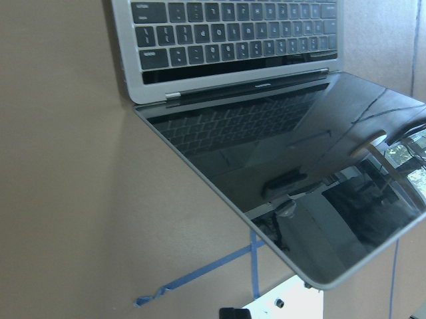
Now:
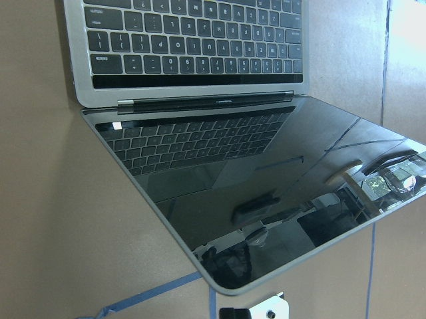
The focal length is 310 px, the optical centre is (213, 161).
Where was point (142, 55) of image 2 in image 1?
[186, 46]
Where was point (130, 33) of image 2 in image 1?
[174, 25]
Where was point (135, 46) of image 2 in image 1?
[179, 38]
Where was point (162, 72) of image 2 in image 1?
[205, 62]
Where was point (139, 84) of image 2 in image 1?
[184, 76]
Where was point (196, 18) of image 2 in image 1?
[235, 3]
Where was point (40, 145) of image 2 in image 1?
[99, 144]
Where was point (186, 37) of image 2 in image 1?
[226, 23]
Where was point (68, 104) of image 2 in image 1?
[121, 101]
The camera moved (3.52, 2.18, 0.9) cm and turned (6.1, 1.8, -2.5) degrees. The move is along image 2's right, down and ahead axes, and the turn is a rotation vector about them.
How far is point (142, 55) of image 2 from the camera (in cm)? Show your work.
Same point in image 1: (186, 46)
Lens distortion: small
Without the rotation = (186, 46) rotated by (-6.1, -1.8, 2.5) degrees = (181, 81)
Parallax in x = 181 - 142 = 39 px
Pixels from centre = 181 - 213 = -32 px
Depth = (focal length * move right - pixels from centre * move ahead) / parallax = (310 * 3.52 - (-32) * 0.9) / 39 = (1091.2 - (-28.8)) / 39 = 1120 / 39 = 28.7 cm
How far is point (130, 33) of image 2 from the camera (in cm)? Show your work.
Same point in image 1: (174, 25)
Lens distortion: small
Without the rotation = (174, 25) rotated by (-6.1, -1.8, 2.5) degrees = (171, 61)
Parallax in x = 171 - 130 = 41 px
Pixels from centre = 171 - 213 = -42 px
Depth = (focal length * move right - pixels from centre * move ahead) / parallax = (310 * 3.52 - (-42) * 0.9) / 41 = (1091.2 - (-37.8)) / 41 = 1129 / 41 = 27.5 cm
